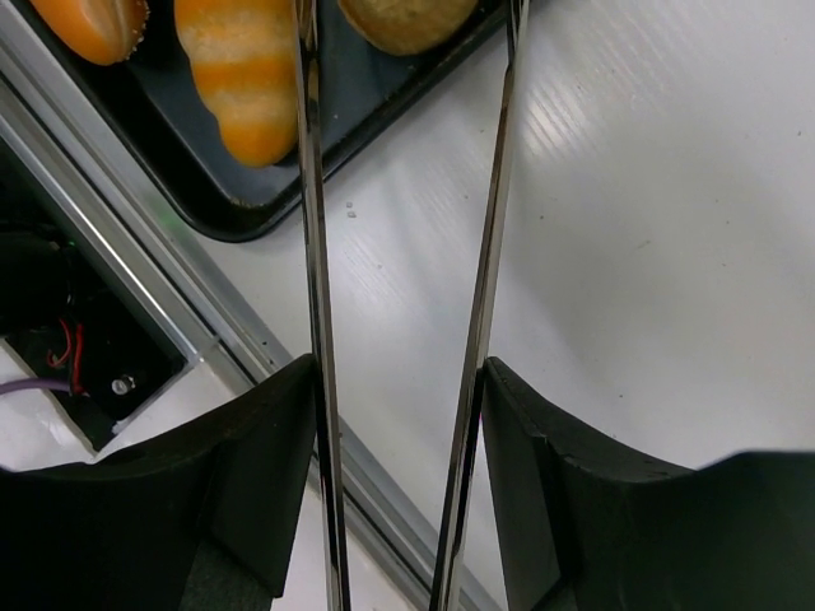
- What is the distance that the fingertips are from the bread @ (x=103, y=31)?
- Distance from the claw tips to the bread @ (x=103, y=31) is estimated at 209 millimetres.
